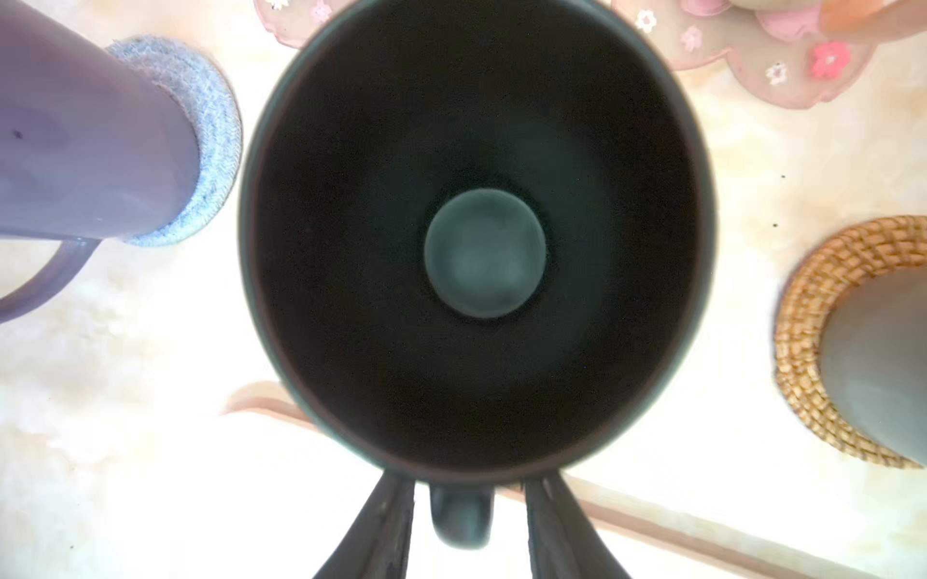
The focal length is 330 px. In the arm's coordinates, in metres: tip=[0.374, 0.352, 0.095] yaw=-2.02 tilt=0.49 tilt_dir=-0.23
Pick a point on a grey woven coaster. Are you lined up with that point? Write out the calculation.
Grey woven coaster: at (211, 150)
Going straight down, the gripper lands at: (480, 380)
Offset right in the image ≈ -0.147 m
Offset up in the image ≈ 0.116 m
Image right, in the arm's axes = (cos(yaw), sin(yaw)) = (cos(-2.02), sin(-2.02)) = (-0.434, -0.901)
Image up, in the arm's axes = (-sin(yaw), cos(yaw)) = (0.901, -0.434)
Move = offset right × image right + offset up × image up = -0.147 × (-0.434, -0.901) + 0.116 × (0.901, -0.434) = (0.168, 0.082) m
Goal = tip + move = (0.374, 0.352) + (0.168, 0.082) = (0.542, 0.434) m
Distance to move = √(0.168² + 0.082²) = 0.187 m
Lined up (within 0.02 m)? 0.187 ≥ 0.02, so no
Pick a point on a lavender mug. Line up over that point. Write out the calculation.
Lavender mug: at (90, 141)
Going straight down, the gripper lands at: (480, 380)
Offset right in the image ≈ -0.156 m
Offset up in the image ≈ 0.102 m
Image right, in the arm's axes = (cos(yaw), sin(yaw)) = (cos(-2.02), sin(-2.02)) = (-0.434, -0.901)
Image up, in the arm's axes = (-sin(yaw), cos(yaw)) = (0.901, -0.434)
Move = offset right × image right + offset up × image up = -0.156 × (-0.434, -0.901) + 0.102 × (0.901, -0.434) = (0.160, 0.096) m
Goal = tip + move = (0.374, 0.352) + (0.160, 0.096) = (0.534, 0.448) m
Distance to move = √(0.160² + 0.096²) = 0.187 m
Lined up before moving (within 0.02 m)? 0.187 ≥ 0.02, so no
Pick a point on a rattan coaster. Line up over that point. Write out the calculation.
Rattan coaster: at (797, 351)
Going straight down, the gripper lands at: (480, 380)
Offset right in the image ≈ 0.150 m
Offset up in the image ≈ 0.017 m
Image right, in the arm's axes = (cos(yaw), sin(yaw)) = (cos(-2.02), sin(-2.02)) = (-0.434, -0.901)
Image up, in the arm's axes = (-sin(yaw), cos(yaw)) = (0.901, -0.434)
Move = offset right × image right + offset up × image up = 0.150 × (-0.434, -0.901) + 0.017 × (0.901, -0.434) = (-0.050, -0.143) m
Goal = tip + move = (0.374, 0.352) + (-0.050, -0.143) = (0.324, 0.209) m
Distance to move = √((-0.050)² + (-0.143)²) = 0.151 m
Lined up before moving (within 0.02 m)? 0.151 ≥ 0.02, so no
